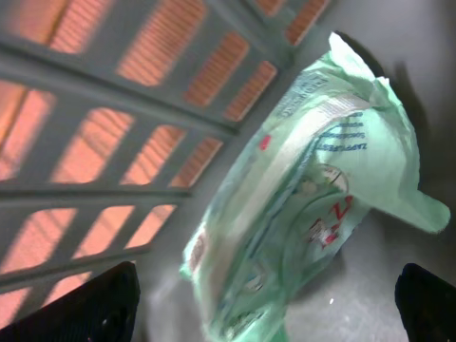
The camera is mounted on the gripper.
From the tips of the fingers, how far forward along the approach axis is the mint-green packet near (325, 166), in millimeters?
14 millimeters in the pointing direction.

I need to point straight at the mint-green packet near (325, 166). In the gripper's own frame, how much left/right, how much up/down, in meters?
Move the gripper 0.019 meters to the right and 0.032 meters up.

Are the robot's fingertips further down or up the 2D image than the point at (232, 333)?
In the 2D image, the robot's fingertips appear further up.

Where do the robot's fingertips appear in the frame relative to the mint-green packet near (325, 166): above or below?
The robot's fingertips appear below the mint-green packet near (325, 166) in the frame.

